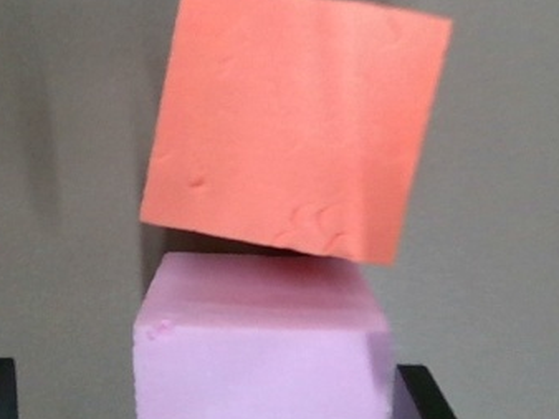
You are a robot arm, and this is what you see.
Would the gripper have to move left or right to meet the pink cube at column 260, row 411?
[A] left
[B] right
B
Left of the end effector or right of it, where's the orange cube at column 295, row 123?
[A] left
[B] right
B
